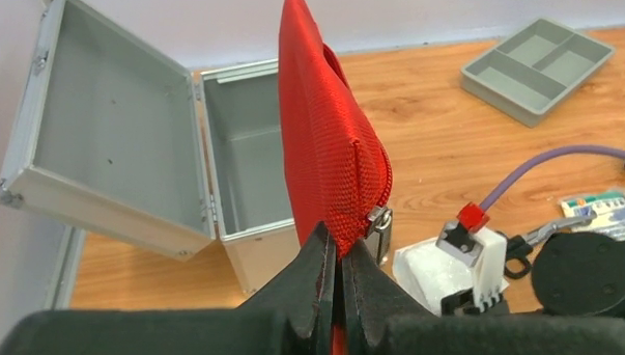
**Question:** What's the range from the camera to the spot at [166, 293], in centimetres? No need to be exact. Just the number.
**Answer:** 50

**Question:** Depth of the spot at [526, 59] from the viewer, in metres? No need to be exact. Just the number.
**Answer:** 0.73

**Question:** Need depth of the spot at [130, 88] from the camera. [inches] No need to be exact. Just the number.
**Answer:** 20

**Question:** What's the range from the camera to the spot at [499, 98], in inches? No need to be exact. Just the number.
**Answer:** 26

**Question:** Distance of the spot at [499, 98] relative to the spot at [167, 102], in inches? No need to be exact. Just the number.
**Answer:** 18

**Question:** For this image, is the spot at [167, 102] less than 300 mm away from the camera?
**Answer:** no

